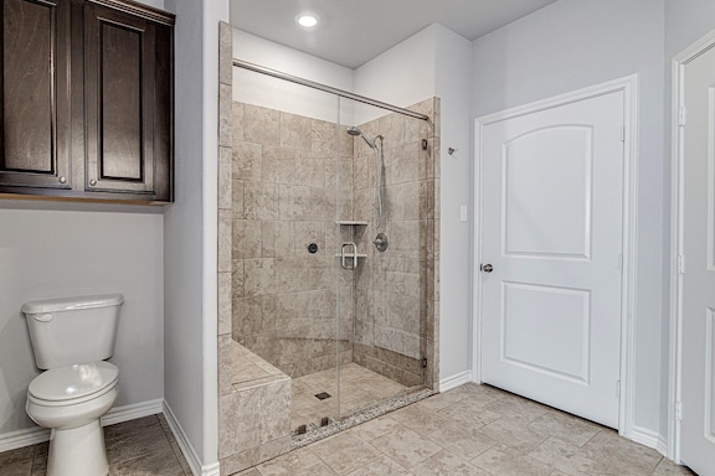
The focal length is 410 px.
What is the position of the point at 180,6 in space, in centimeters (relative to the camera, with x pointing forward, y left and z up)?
(217, 94, 123)

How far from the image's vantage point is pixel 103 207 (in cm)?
236

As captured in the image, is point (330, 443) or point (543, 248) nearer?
point (330, 443)

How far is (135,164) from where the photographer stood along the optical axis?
2.19 m

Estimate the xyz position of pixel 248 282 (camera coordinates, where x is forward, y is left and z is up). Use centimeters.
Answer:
(260, 70, -28)

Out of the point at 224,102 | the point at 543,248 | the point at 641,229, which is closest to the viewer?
the point at 224,102

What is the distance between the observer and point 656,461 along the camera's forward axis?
2104mm

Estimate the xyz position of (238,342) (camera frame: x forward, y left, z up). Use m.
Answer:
(2.55, 0.75, -0.66)

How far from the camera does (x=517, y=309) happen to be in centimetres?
289

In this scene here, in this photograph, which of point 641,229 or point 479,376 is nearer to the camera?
point 641,229

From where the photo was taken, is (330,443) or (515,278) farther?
(515,278)

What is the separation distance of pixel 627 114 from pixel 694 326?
1179 millimetres

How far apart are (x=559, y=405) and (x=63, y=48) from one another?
11.4 ft

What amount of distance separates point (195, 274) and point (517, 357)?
223 centimetres

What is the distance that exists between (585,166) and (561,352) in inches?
46.4

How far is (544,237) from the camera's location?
2740 mm

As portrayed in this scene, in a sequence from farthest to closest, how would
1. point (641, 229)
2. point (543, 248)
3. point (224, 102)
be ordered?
1. point (543, 248)
2. point (641, 229)
3. point (224, 102)

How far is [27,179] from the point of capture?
191 centimetres

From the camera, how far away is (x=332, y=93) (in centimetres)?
264

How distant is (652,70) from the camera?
7.50 ft

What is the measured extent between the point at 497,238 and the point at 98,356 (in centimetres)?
265

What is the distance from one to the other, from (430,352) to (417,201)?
1105 mm

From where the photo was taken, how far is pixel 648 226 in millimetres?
2291
